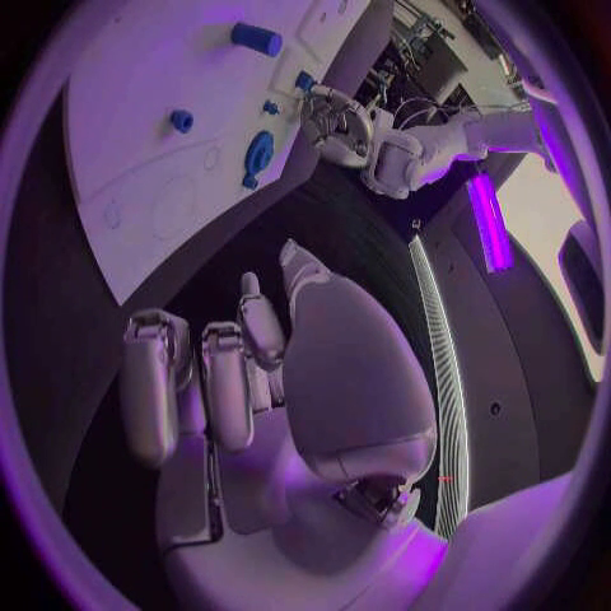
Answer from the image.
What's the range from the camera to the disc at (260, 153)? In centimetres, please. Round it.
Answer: Maybe 22 centimeters.
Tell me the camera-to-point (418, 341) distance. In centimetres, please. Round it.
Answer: Somewhere near 147 centimeters.
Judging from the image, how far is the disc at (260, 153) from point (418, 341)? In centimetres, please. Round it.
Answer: My estimate is 182 centimeters.
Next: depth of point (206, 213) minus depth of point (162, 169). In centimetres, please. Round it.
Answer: Looks like 11 centimeters.
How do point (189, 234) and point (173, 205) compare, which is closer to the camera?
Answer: Point (173, 205), by the look of it.
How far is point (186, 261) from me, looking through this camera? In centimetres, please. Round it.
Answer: The depth is 24 centimeters.
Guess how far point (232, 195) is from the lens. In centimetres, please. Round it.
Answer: Point (232, 195) sits about 25 centimeters away.
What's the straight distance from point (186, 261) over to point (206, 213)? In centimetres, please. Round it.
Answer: 7 centimeters or so.
